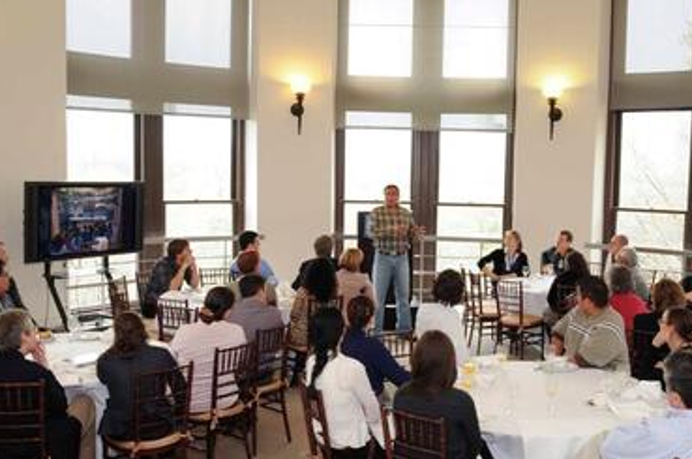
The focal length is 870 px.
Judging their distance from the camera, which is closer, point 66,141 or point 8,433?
point 8,433

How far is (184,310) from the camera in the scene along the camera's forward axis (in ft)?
22.5

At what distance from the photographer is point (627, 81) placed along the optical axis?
411 inches

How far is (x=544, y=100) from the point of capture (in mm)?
10752

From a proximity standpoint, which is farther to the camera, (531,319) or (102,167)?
(102,167)

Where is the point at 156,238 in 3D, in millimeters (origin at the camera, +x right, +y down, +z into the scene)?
(-2235, 114, 10492)

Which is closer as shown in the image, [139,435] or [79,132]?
[139,435]

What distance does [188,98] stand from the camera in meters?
10.5

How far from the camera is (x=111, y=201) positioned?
30.4 feet

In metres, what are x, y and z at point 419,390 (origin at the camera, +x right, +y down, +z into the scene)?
(0.34, 0.74, 3.97)

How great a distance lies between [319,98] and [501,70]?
7.77 ft

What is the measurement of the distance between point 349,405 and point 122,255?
20.4 ft

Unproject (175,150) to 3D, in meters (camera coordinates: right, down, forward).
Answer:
(-2.04, -0.94, 10.64)

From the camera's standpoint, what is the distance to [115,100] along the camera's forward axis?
998 cm

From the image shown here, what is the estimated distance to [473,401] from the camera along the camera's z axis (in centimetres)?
417

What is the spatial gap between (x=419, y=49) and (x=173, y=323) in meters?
5.70

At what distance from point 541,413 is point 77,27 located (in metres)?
7.28

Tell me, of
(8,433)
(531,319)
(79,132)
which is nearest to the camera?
(8,433)

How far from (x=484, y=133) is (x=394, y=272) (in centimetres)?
307

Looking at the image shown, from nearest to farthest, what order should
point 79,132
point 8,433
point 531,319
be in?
point 8,433
point 531,319
point 79,132

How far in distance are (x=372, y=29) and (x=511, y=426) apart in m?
7.88

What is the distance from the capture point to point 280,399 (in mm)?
6508

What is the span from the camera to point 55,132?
9.35 m
